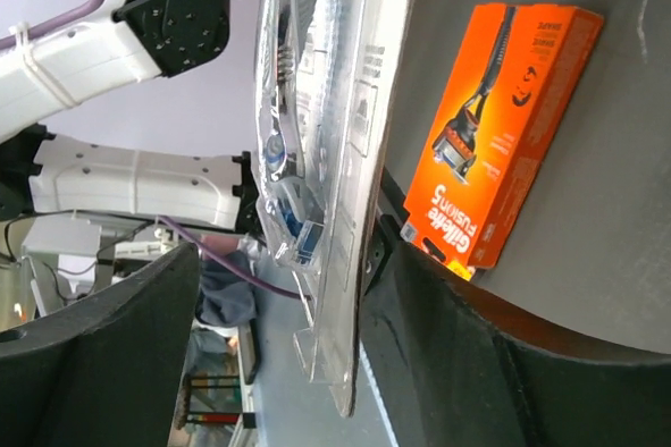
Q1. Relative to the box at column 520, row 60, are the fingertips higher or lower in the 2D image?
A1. Lower

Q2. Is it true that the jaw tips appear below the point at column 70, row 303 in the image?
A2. No

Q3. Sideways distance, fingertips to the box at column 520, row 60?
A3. Right by 0.144 m

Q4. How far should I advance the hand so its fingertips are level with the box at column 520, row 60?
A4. About 0.170 m

